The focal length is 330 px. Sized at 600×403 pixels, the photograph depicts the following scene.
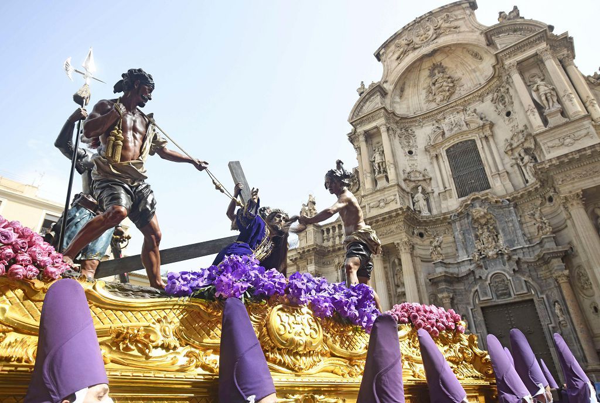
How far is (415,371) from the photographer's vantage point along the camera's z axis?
3.70 m

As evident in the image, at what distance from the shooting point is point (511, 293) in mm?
13352

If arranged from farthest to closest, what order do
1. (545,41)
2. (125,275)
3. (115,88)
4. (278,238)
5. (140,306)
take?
(545,41) → (125,275) → (278,238) → (115,88) → (140,306)

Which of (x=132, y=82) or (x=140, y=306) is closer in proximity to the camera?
(x=140, y=306)

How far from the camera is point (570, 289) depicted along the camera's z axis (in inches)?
473

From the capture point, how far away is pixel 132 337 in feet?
7.09

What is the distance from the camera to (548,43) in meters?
15.8

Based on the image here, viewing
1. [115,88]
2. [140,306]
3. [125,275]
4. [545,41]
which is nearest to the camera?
[140,306]

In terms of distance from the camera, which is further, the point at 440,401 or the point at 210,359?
the point at 440,401

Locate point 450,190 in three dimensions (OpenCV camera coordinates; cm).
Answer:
(788, -58, 1717)

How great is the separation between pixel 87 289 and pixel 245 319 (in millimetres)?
1073

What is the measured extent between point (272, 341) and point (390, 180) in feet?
51.7

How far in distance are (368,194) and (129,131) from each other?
50.1 feet

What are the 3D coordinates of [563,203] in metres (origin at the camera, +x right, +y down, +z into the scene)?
(9.81, 0.07, 12.25)

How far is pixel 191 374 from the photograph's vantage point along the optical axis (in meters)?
2.22

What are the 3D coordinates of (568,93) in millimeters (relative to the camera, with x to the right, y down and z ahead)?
(11535, -4654, 14117)

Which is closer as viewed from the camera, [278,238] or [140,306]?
[140,306]

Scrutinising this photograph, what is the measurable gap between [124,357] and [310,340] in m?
1.49

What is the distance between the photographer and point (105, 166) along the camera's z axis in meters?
3.18

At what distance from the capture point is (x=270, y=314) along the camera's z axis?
9.25 ft

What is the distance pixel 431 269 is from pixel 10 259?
15953 mm

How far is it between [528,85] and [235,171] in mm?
16788

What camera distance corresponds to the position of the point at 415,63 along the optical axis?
842 inches
